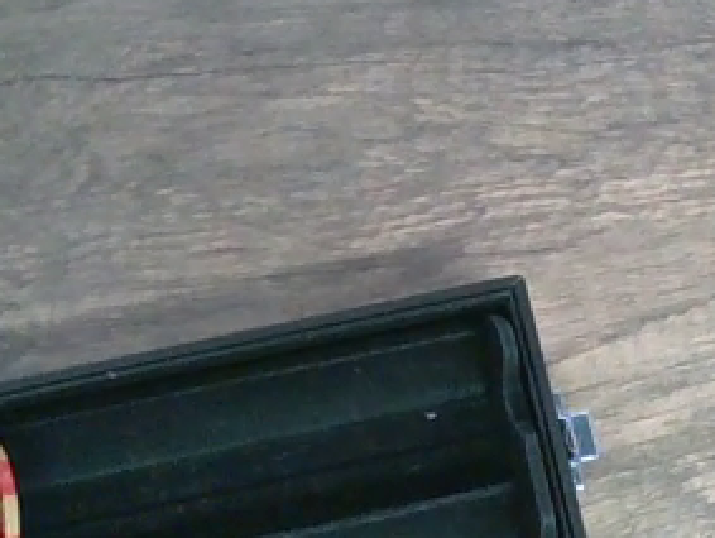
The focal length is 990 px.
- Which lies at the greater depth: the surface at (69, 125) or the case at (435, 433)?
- The surface at (69, 125).
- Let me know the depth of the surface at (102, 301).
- Roughly 0.31 metres.
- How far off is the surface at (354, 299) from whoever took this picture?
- Roughly 0.30 metres.
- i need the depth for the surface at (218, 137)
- Roughly 0.32 metres.
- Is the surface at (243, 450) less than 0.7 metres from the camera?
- Yes.
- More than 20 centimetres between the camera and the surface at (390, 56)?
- Yes.
